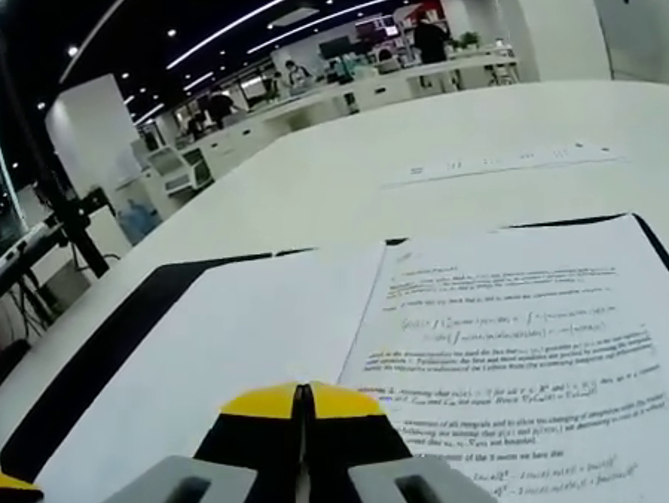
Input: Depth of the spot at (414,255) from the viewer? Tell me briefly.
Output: The depth of the spot at (414,255) is 19.0 centimeters.
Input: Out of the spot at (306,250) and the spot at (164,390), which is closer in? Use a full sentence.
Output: Between the spot at (306,250) and the spot at (164,390), the lens is nearest to the spot at (164,390).
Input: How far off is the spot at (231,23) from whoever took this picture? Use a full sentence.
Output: In this image, the depth of the spot at (231,23) is roughly 399.8 centimeters.
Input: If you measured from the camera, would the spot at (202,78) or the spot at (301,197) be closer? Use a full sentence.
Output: Checking the spot at (202,78) against the spot at (301,197), the one with less depth is the spot at (301,197).
